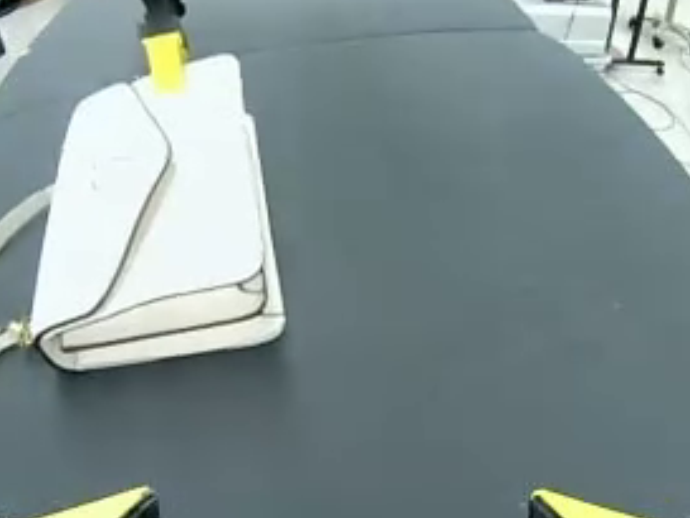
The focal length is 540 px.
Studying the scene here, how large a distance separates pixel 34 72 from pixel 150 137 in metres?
0.48

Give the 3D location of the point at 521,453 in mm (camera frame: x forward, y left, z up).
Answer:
(236, -86, -92)

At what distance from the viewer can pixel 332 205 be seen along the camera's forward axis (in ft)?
1.20

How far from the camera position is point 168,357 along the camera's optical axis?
0.944 ft

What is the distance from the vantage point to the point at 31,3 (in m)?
4.09

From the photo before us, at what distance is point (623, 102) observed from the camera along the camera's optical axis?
449 millimetres

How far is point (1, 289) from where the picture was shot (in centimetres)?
33.6

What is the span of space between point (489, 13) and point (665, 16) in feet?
8.39

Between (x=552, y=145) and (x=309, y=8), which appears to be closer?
(x=552, y=145)

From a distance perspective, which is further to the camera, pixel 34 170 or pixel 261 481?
pixel 34 170

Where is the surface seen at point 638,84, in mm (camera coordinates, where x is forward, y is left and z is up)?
(2032, -1285, 803)

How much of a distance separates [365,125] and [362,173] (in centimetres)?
6.4

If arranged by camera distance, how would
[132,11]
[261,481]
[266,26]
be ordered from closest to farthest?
[261,481] < [266,26] < [132,11]

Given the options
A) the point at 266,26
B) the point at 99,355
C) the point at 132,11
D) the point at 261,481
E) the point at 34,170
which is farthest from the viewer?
the point at 132,11

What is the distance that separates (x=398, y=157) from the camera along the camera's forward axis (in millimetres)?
396

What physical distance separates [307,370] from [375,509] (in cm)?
8.4

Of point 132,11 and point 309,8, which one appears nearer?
point 309,8

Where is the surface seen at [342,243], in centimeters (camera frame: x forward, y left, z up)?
(33.9, 0.2, 1.0)

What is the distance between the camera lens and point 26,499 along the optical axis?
0.23 m

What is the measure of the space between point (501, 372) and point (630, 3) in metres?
3.16

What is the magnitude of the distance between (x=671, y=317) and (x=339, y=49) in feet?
1.36

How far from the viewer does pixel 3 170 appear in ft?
1.48

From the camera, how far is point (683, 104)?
6.369 feet
